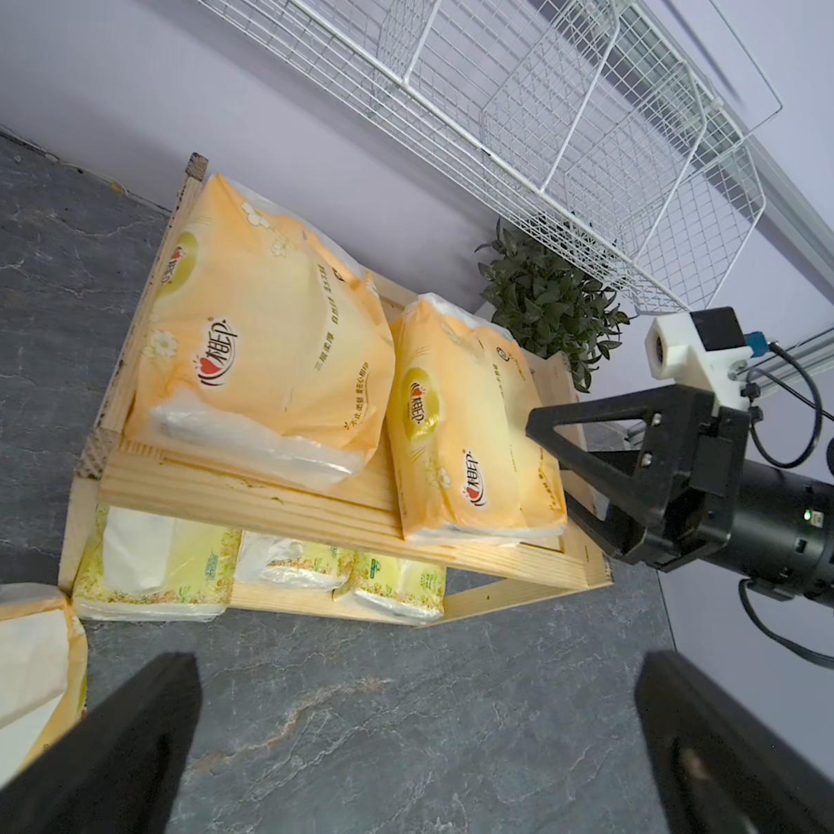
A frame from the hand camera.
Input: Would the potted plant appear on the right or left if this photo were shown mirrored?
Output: left
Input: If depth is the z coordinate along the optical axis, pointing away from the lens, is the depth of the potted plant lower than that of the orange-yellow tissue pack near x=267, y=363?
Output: no
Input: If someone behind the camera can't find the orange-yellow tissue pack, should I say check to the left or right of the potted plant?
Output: left
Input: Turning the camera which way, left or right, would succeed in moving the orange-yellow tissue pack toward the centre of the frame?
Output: left
